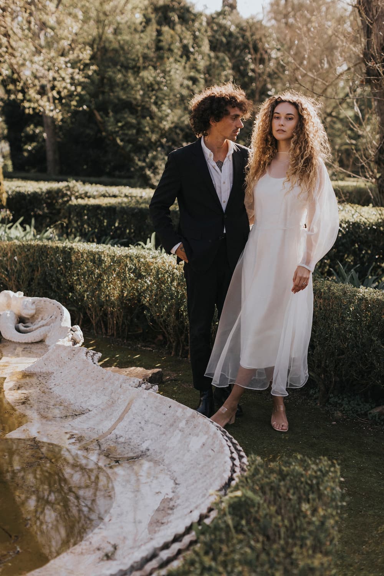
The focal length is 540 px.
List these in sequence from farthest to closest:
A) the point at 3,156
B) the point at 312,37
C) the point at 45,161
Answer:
the point at 3,156, the point at 45,161, the point at 312,37

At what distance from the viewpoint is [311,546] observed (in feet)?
4.12

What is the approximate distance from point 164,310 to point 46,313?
1002 millimetres

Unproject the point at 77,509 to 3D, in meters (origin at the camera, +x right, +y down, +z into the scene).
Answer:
(-0.40, 0.78, 1.90)

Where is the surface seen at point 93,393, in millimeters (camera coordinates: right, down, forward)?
(-508, 542, 2791)

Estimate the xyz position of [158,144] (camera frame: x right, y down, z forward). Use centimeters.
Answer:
(-94, -409, 1538)

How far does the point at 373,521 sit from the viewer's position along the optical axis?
2361 millimetres

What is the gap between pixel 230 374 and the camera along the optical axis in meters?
3.32

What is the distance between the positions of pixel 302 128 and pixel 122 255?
2.39 meters

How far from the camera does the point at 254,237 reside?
3170mm

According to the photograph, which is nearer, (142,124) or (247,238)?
(247,238)

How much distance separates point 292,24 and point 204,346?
10.1 m

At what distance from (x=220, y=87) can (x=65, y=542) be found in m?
2.56

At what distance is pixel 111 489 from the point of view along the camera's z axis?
2.02m

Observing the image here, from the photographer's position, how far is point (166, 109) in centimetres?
1477

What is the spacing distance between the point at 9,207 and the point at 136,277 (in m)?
6.04

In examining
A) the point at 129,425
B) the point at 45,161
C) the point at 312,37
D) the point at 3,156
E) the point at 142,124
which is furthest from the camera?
the point at 3,156

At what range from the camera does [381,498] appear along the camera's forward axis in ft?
8.41

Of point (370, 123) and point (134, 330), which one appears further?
point (370, 123)

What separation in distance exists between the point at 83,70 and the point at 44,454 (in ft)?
51.0

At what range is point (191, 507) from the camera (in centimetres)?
170

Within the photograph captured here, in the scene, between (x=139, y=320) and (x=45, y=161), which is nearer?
(x=139, y=320)

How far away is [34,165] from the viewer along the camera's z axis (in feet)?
68.8
